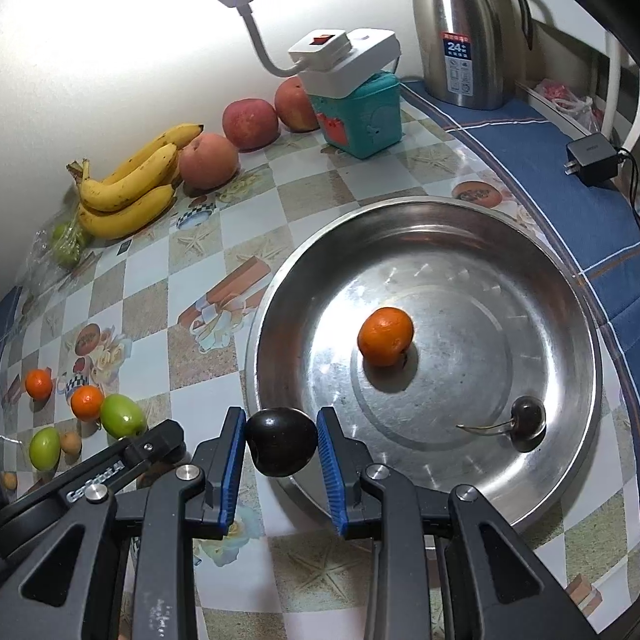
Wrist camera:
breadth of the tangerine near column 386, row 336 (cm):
3.8
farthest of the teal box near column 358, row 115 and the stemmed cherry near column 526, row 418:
teal box
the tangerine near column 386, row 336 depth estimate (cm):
16.1
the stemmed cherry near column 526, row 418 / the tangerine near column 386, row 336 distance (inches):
4.1
